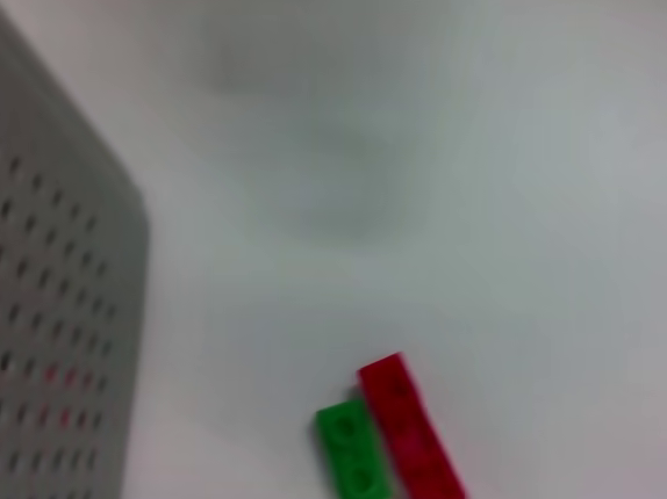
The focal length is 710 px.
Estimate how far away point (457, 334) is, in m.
0.230
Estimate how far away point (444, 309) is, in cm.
23.2
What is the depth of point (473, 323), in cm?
23.0
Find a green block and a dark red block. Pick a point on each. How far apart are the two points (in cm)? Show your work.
Green block: pixel (344, 425), depth ≈ 21.5 cm
Dark red block: pixel (427, 472), depth ≈ 20.9 cm
Difference in the image plane ≈ 2.7 cm
Depth difference = 21.5 − 20.9 = 0.6 cm
Total distance = √(difference in the image plane² + depth difference²) = √(2.7² + 0.6²) = 2.8 cm
